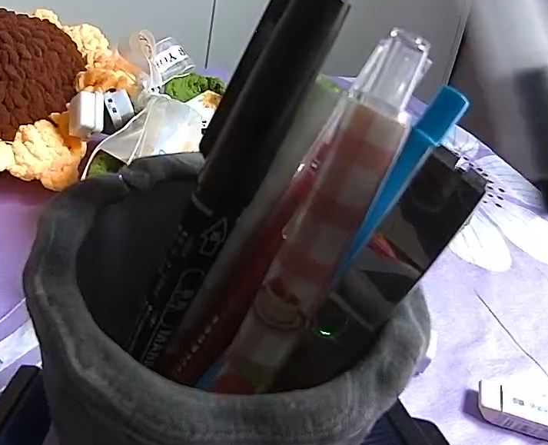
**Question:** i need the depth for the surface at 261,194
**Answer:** Around 7.4 centimeters.

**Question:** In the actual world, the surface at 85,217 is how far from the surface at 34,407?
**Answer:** approx 4.9 centimeters

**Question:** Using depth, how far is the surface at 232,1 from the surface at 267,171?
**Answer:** They're about 64.8 centimeters apart.

